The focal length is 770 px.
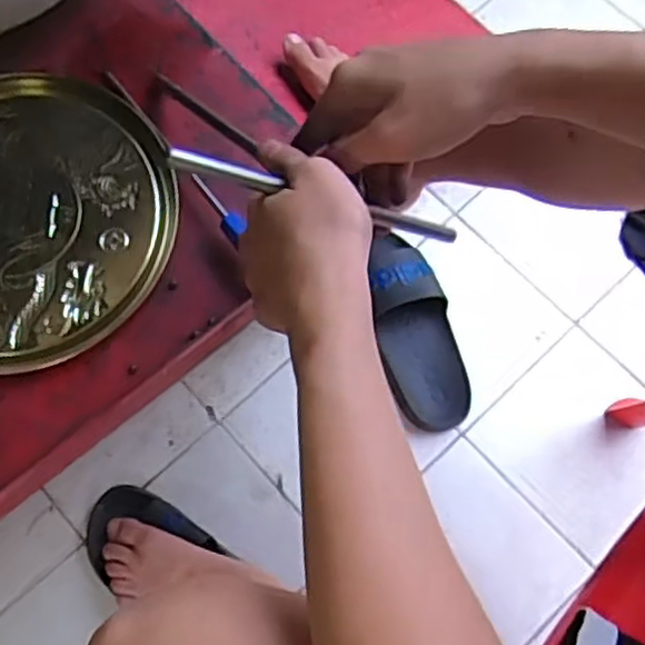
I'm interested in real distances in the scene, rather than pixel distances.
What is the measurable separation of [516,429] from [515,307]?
0.495ft

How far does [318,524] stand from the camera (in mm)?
313

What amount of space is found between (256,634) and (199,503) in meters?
0.538

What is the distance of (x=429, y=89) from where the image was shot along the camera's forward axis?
0.374m

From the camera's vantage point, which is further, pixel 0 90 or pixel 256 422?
pixel 256 422

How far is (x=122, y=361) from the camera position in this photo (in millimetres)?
575

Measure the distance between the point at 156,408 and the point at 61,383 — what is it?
0.331m

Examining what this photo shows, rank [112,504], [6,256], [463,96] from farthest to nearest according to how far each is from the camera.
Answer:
[112,504] > [6,256] > [463,96]

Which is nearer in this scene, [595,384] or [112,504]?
[112,504]

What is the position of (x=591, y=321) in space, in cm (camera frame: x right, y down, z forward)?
(32.6, -0.1, 97.5)

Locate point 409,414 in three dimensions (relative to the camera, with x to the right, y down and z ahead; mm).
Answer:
(98, 104, 885)

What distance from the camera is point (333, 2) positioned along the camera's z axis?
1001 millimetres

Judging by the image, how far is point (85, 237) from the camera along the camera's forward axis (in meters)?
0.607

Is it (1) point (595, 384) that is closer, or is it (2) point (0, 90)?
(2) point (0, 90)

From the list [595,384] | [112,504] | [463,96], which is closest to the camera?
[463,96]

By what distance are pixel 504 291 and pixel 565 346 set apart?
0.312 ft

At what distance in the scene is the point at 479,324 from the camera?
93.8cm

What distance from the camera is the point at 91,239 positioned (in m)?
0.604

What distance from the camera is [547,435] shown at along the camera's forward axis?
35.34 inches

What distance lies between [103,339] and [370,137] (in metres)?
0.285

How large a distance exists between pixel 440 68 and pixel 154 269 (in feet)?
1.007

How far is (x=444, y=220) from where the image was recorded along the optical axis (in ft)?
3.230

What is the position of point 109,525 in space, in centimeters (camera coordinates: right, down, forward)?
(-23.1, 22.0, 81.9)
